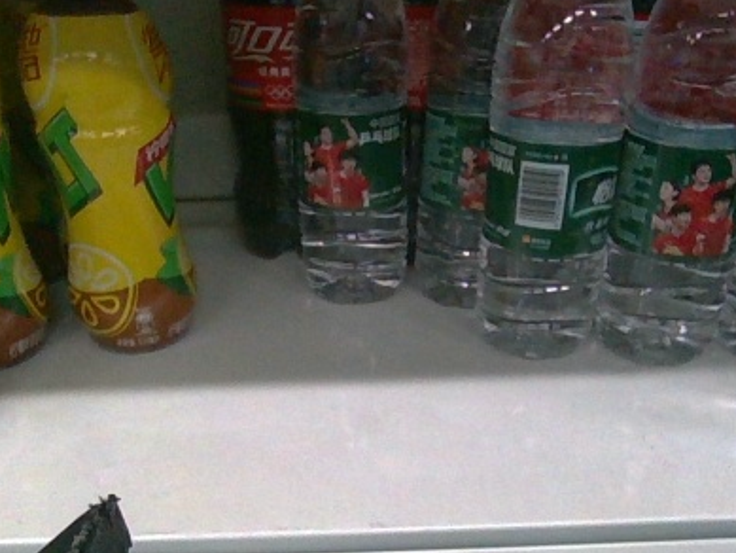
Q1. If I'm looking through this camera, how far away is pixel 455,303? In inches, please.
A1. 18.1in

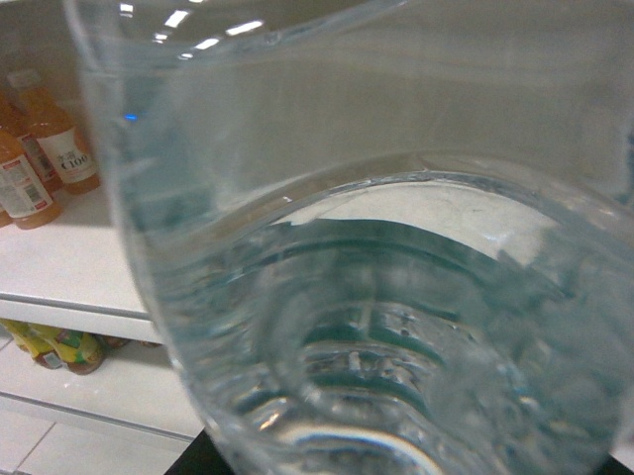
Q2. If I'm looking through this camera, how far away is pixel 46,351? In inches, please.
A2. 28.3in

